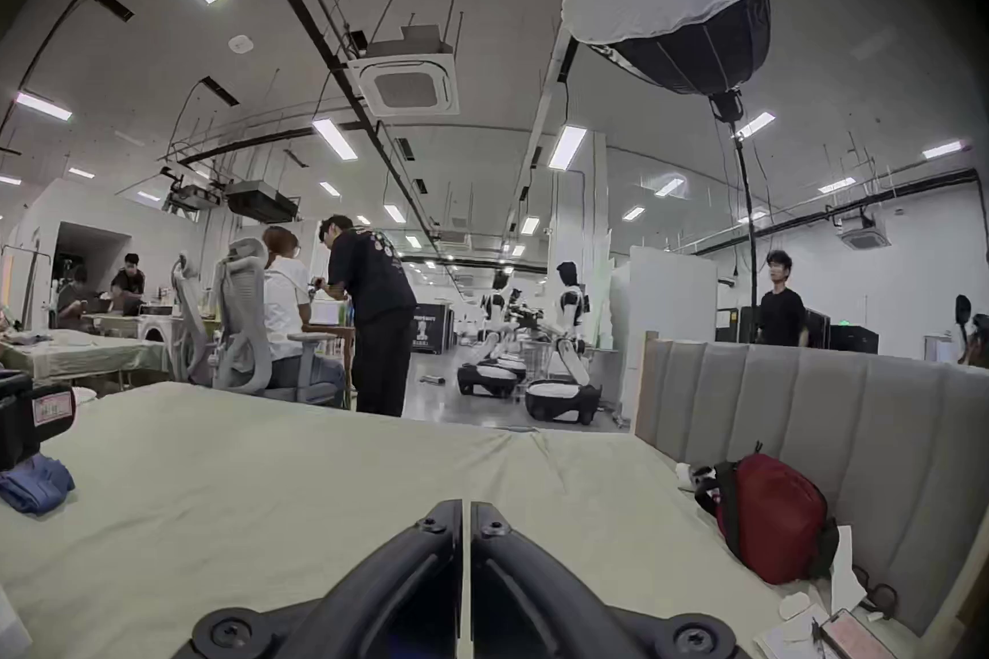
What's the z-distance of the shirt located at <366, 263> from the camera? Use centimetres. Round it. around 161 centimetres
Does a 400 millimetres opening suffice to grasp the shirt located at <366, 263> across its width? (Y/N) Y
